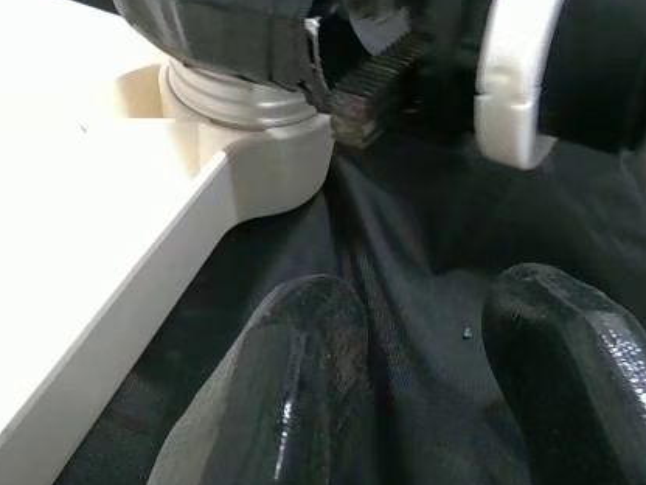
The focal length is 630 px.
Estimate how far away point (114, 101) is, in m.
0.21
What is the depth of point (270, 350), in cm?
7.1
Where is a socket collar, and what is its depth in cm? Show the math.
Pixel: (247, 117)
Opposite edges: (162, 82), (302, 120)
Size in pixels = sqrt((302 - 162)**2 + (120 - 82)**2) = 145 px
Real size ~ 4.5 cm
Depth = focal length * real size / size in pixels = 630 * 4.5 / 145 = 19.6 cm
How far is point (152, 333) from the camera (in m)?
0.18
